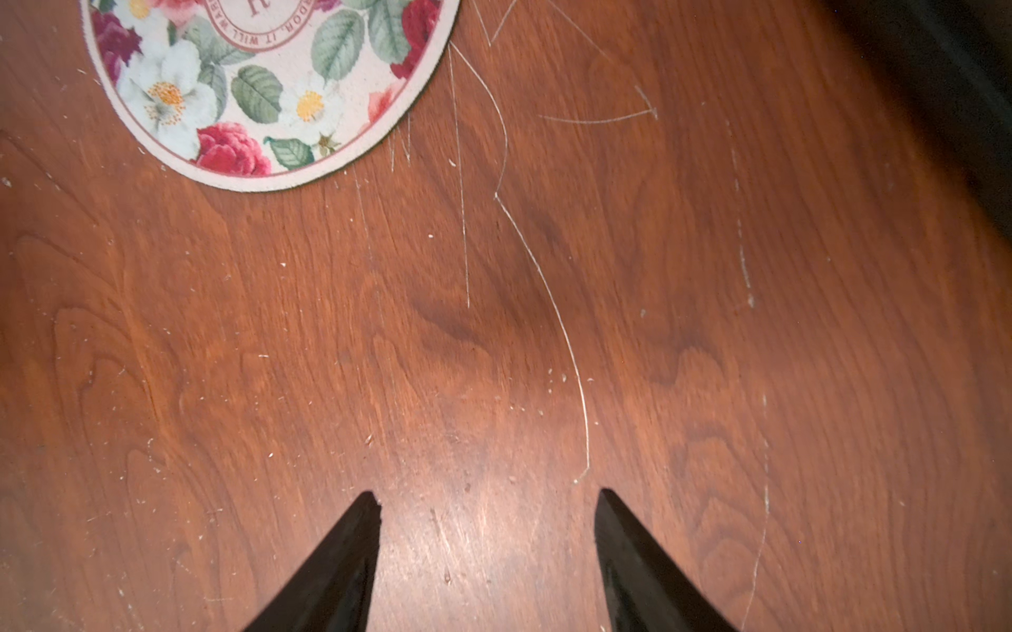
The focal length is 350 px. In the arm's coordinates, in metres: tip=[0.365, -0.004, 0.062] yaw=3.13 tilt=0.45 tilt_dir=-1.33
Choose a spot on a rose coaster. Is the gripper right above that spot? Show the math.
Rose coaster: pixel (258, 90)
Where the gripper would land: (509, 438)
Offset right in the image: about -0.110 m
Offset up in the image: about 0.137 m
Image right, in the arm's axes = (cos(yaw), sin(yaw)) = (cos(3.13), sin(3.13)) = (-1.000, 0.012)
Image up, in the arm's axes = (-sin(yaw), cos(yaw)) = (-0.012, -1.000)
Move = offset right * image right + offset up * image up = -0.110 * (-1.000, 0.012) + 0.137 * (-0.012, -1.000) = (0.108, -0.138) m
Goal = tip + move = (0.365, -0.004) + (0.108, -0.138) = (0.473, -0.142) m
Distance to move = sqrt(0.108^2 + (-0.138)^2) = 0.175 m
Lined up (within 0.02 m)? 0.175 >= 0.02, so no
